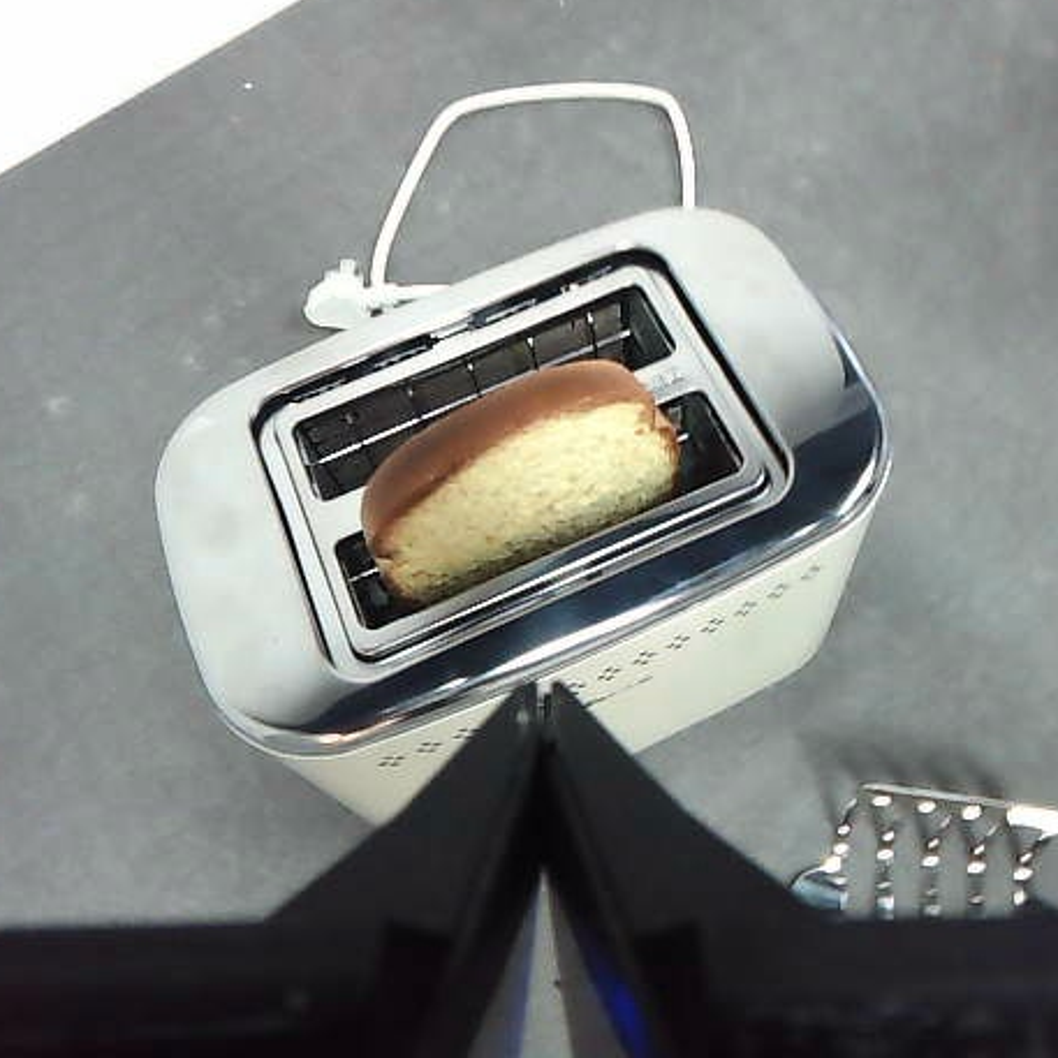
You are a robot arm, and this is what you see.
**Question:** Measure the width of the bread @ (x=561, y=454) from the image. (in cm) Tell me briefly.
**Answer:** The real-world width of the bread @ (x=561, y=454) is close to 5.3cm.

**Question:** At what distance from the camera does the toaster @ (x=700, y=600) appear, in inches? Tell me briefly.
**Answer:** The toaster @ (x=700, y=600) appears at a camera distance of 13.2in.

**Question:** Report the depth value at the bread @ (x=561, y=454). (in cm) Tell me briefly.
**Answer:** From the viewpoint of this photo, the bread @ (x=561, y=454) is 32.7cm away.

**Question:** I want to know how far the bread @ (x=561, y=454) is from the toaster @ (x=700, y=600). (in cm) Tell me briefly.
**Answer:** The segment joining the bread @ (x=561, y=454) and the toaster @ (x=700, y=600) has a length of 6.5cm.

